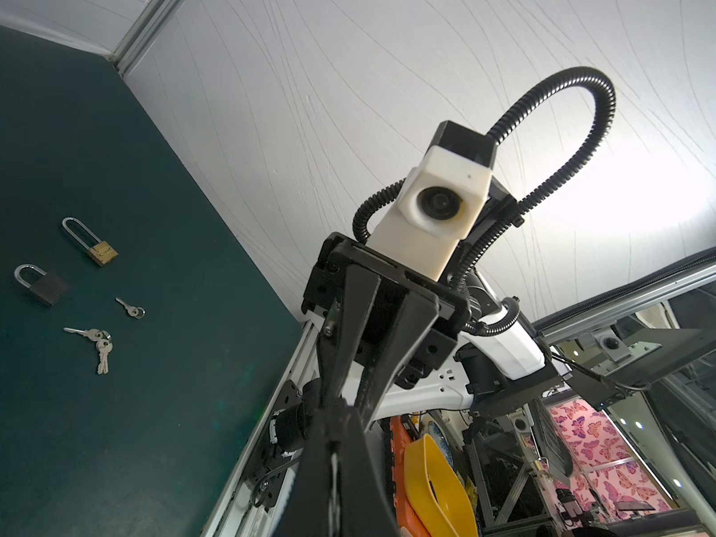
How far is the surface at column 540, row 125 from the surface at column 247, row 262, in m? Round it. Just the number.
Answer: 0.66
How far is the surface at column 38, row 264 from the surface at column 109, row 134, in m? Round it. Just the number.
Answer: 0.29
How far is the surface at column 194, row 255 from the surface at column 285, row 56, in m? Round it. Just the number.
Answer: 0.43
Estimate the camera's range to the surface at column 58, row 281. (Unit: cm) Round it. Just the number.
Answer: 32
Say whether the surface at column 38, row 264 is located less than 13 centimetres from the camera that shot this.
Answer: no
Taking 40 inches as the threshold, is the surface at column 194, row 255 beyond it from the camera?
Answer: no
